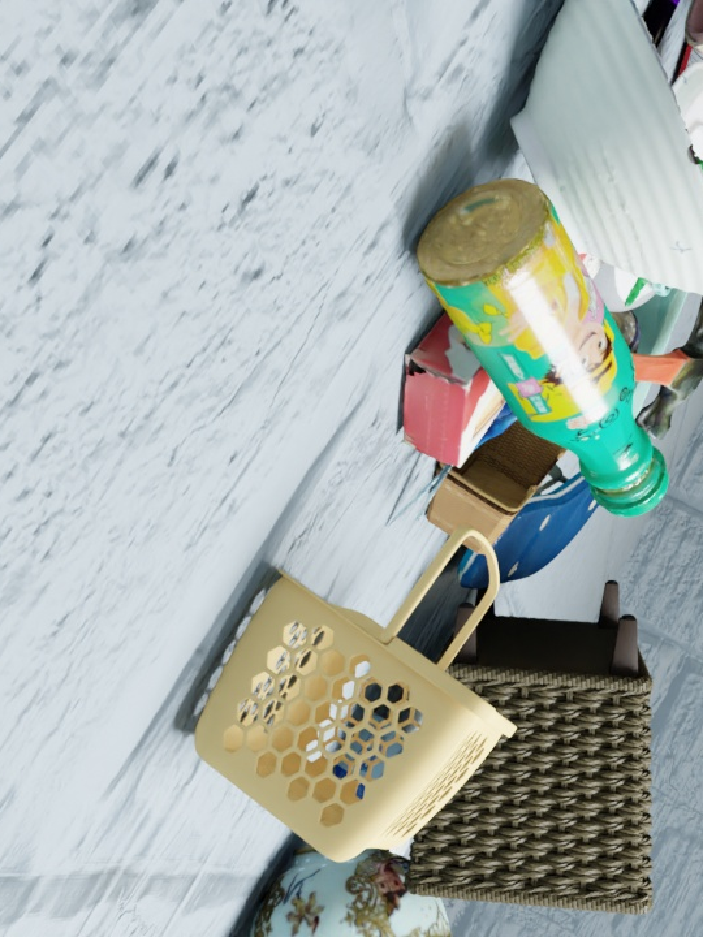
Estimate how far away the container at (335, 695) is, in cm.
63.0
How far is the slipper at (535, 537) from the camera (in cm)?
103.8
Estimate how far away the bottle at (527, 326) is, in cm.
60.8
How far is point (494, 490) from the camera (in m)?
0.797
